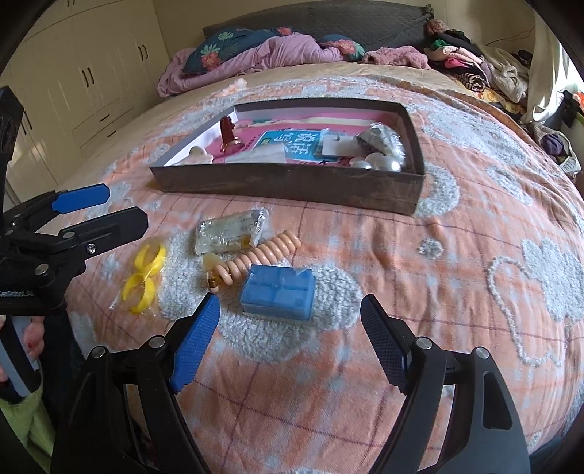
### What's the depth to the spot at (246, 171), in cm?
19.3 centimetres.

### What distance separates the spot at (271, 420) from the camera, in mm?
98 millimetres.

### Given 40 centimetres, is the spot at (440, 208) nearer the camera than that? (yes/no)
Yes.

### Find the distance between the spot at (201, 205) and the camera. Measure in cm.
22.1 centimetres.

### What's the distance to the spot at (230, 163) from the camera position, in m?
0.192 metres.

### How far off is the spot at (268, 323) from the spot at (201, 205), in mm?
146 millimetres.

